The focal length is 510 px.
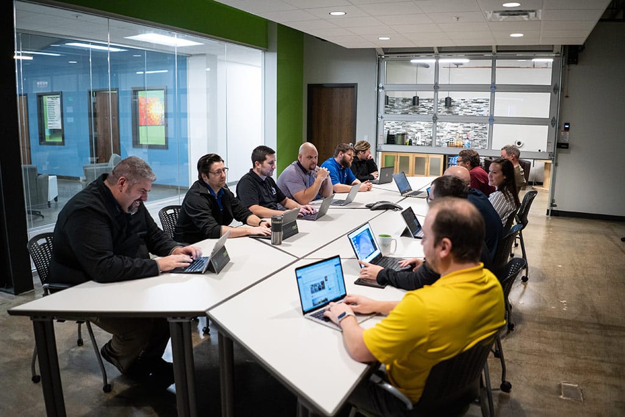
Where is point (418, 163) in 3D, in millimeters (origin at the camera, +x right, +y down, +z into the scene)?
(1943, -817, 9398)

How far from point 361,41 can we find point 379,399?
21.7 feet

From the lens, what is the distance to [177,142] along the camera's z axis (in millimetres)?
6523

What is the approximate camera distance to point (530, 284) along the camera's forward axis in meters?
4.99

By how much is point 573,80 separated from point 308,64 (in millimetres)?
4451

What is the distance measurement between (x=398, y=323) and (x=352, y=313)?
43 centimetres

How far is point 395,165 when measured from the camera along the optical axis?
31.4 feet

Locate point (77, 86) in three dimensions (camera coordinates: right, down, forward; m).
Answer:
(-2.32, -1.20, 5.05)

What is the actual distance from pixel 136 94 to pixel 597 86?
6.79 meters

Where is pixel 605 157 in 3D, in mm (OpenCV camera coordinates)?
(4633, -800, 8094)

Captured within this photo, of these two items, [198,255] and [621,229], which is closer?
[198,255]

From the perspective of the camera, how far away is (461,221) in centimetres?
175

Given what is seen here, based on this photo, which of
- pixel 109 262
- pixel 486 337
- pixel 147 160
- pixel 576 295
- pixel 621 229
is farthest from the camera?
pixel 621 229

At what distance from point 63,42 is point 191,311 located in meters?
3.77

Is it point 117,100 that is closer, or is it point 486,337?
point 486,337

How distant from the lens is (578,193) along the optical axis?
329 inches

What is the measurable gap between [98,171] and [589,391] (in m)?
4.78

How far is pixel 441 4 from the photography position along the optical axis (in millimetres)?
5102

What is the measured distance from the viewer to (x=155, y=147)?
20.3 ft

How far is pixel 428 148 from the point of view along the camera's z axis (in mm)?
9234

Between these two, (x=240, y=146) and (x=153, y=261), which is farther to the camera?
(x=240, y=146)

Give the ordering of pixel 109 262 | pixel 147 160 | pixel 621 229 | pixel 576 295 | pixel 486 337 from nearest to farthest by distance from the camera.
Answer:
pixel 486 337, pixel 109 262, pixel 576 295, pixel 147 160, pixel 621 229

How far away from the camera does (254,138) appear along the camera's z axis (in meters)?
8.44
